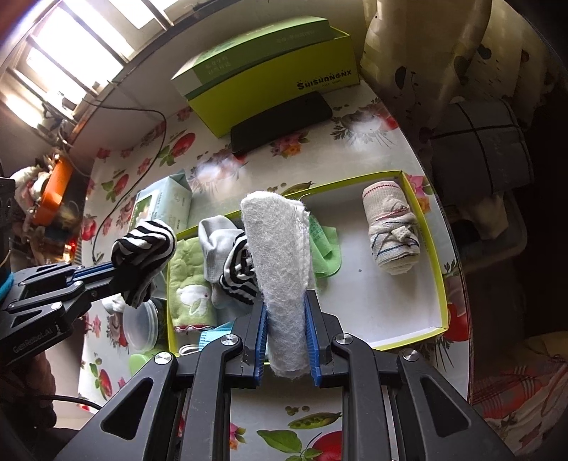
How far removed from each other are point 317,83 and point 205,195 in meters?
0.25

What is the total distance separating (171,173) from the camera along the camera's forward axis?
0.37 meters

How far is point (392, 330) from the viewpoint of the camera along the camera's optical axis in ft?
0.55

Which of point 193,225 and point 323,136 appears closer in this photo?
point 323,136

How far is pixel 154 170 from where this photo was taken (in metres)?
0.40

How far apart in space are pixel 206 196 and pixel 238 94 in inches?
6.70

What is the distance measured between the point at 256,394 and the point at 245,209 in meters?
0.20

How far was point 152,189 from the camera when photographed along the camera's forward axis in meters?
0.27

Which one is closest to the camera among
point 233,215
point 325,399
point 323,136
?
point 325,399

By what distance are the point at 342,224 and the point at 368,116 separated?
0.17 m

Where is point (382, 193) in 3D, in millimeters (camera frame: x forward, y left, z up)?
(172, -85, 41)

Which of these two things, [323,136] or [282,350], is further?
[323,136]

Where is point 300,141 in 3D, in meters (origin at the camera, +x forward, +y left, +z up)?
(0.279, -0.023, 0.137)

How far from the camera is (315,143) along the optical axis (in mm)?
269

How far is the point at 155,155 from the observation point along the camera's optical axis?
0.43 metres

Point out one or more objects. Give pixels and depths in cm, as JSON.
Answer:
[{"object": "green cloth", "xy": [325, 245], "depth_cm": 20.7}, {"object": "green towel", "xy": [189, 280], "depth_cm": 22.9}, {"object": "tied white roll", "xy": [390, 230], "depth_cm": 15.9}, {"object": "grey sock", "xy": [216, 237], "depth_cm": 20.0}, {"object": "rolled white towel", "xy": [280, 248], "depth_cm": 10.8}]

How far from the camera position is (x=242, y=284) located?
0.608 ft

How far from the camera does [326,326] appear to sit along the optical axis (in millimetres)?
88
